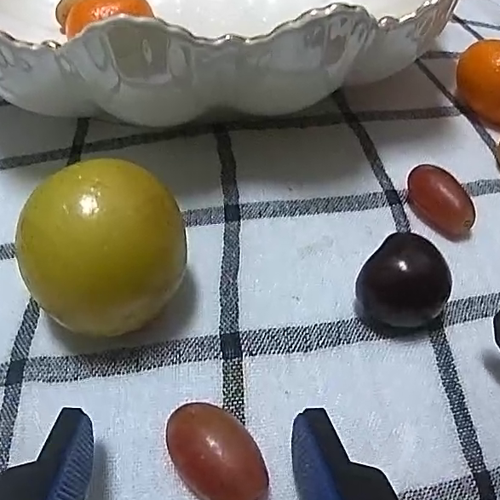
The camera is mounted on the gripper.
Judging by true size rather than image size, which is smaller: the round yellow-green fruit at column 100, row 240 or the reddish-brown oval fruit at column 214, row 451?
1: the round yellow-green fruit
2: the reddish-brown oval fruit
2

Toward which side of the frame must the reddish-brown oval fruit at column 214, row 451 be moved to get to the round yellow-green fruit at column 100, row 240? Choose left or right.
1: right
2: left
2

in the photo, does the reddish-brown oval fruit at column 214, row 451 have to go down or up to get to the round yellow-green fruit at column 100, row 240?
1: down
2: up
2

